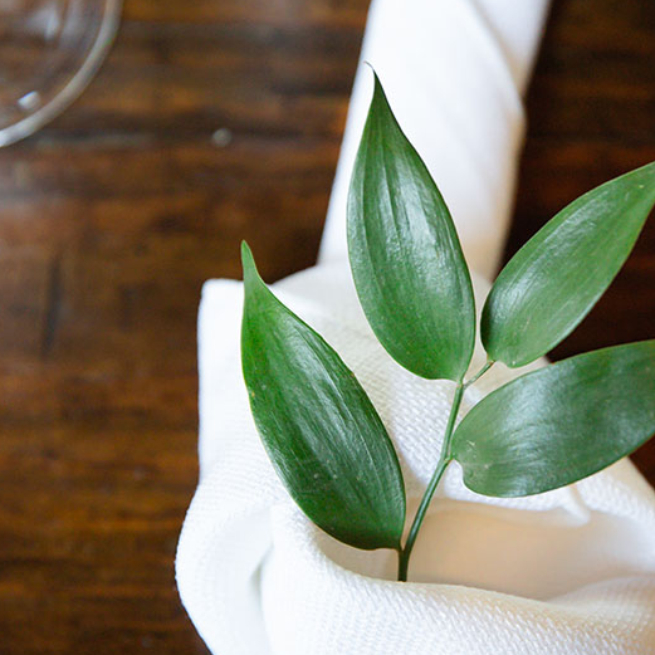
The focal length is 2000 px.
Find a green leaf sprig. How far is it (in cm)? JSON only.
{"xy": [446, 342], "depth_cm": 35.2}
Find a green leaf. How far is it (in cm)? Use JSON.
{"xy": [407, 254], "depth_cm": 35.2}
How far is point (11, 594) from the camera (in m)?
0.434
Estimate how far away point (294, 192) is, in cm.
46.3
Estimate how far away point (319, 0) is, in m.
0.477
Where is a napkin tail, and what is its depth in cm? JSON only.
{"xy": [468, 4], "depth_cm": 44.0}
